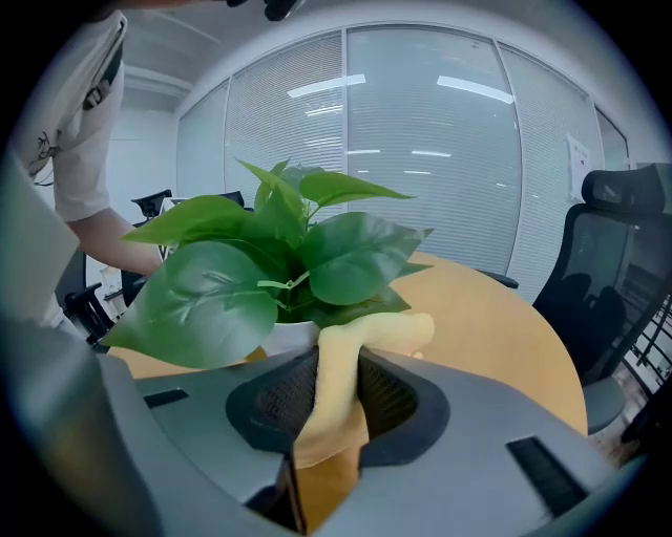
> Estimate the real-world distance between the surface at <330, 384> and the surface at <225, 184>. In m, please. A rough figure will do. Number only.
1.69
> What's the depth to the surface at <320, 376>, in m? A rough figure will do. Number only.
0.09
> Distance of the surface at <433, 179> from the lens, in m? A rough figure will do. Number only.
0.76
> Which object has the greater depth, the surface at <225, 184> or the surface at <330, 384>?
surface at <225, 184>
> what's the gap in depth from the surface at <279, 143> to the surface at <205, 188>
In m, please. A rough figure will do. Number only.
0.32
> Distance of the surface at <345, 121> from the lens, in m? A rough figure will do. Number only.
0.77
